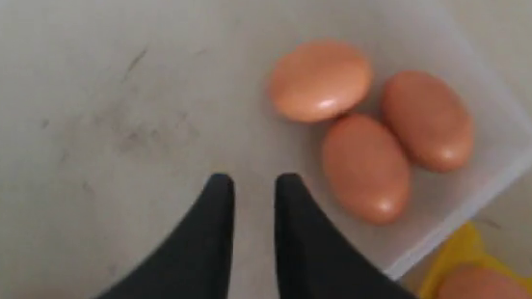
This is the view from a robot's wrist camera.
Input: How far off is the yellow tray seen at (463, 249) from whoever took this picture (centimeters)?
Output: 26.7 centimeters
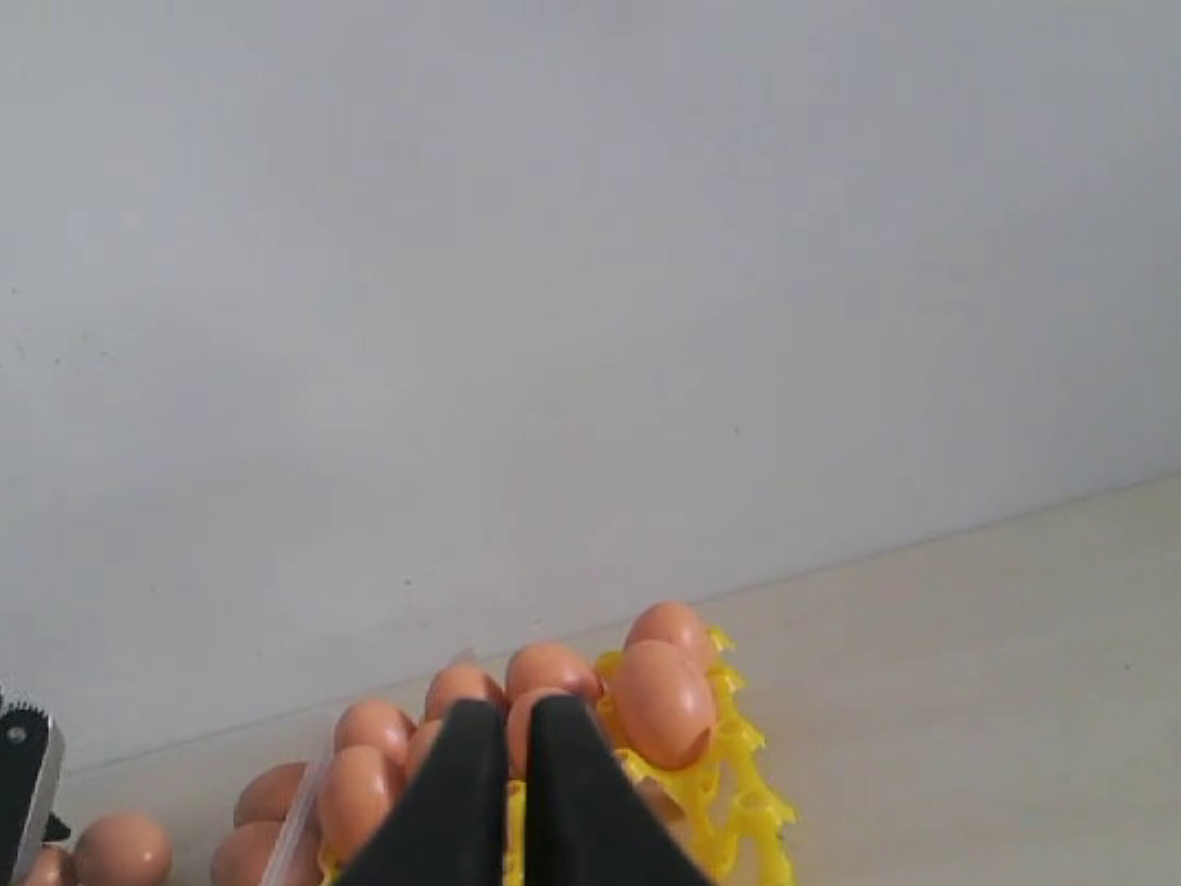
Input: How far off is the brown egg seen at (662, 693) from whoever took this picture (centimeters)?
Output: 43.9 centimeters
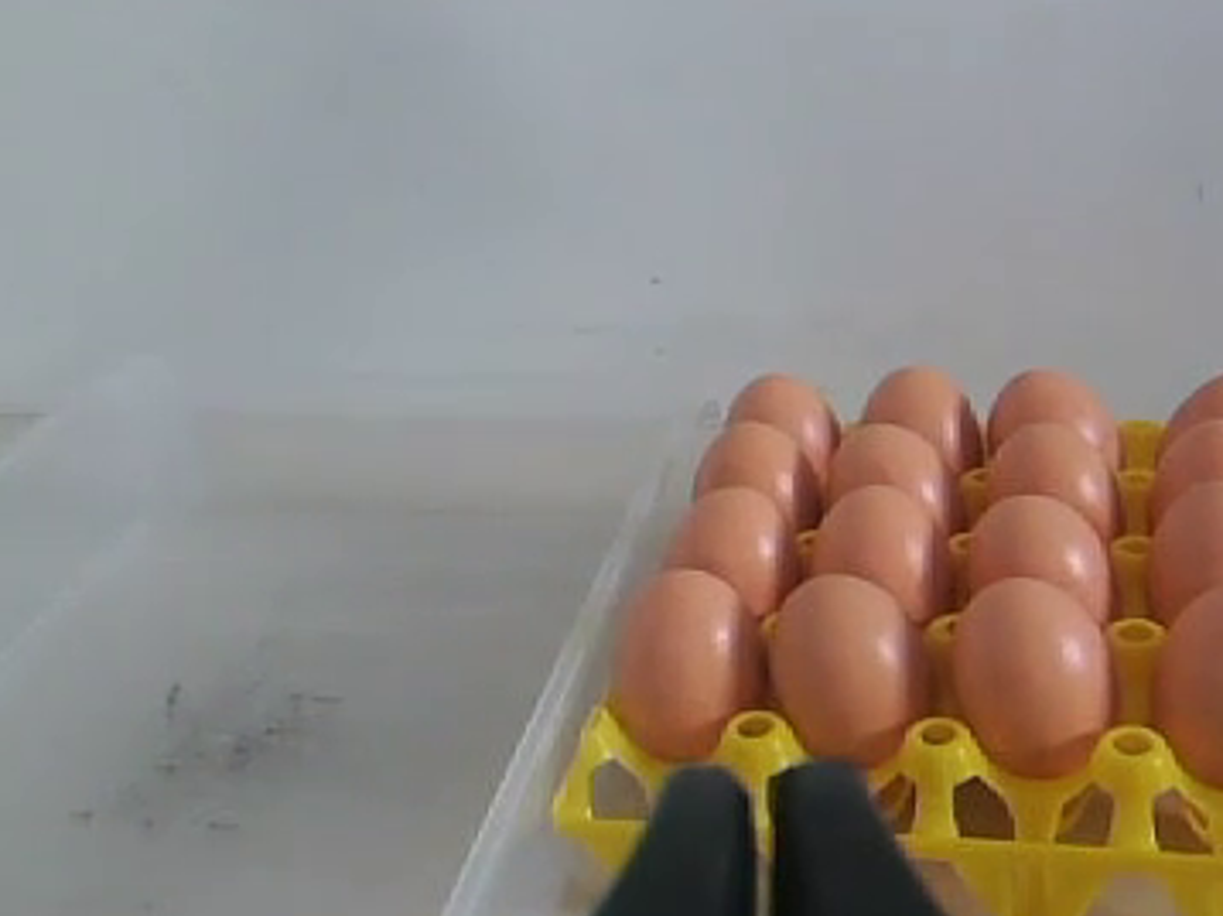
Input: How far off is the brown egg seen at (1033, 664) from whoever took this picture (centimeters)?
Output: 41.1 centimeters
